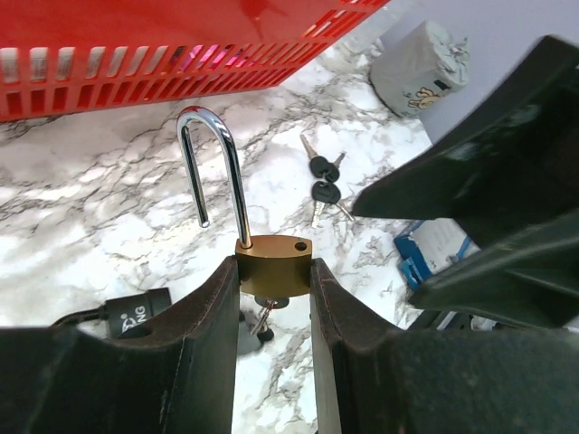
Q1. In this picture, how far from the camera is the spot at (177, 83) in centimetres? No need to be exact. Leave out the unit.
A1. 32

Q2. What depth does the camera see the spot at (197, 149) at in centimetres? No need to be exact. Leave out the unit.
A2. 37

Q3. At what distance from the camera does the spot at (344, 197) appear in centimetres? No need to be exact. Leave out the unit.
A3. 48

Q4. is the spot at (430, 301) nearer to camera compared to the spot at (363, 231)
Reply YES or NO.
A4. YES

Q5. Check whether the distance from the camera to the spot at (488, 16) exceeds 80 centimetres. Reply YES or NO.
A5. NO

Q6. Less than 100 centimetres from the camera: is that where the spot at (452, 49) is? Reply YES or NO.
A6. YES

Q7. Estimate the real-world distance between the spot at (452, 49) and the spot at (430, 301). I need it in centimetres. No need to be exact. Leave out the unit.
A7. 53

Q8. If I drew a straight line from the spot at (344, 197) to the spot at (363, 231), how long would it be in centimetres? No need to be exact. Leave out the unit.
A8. 5

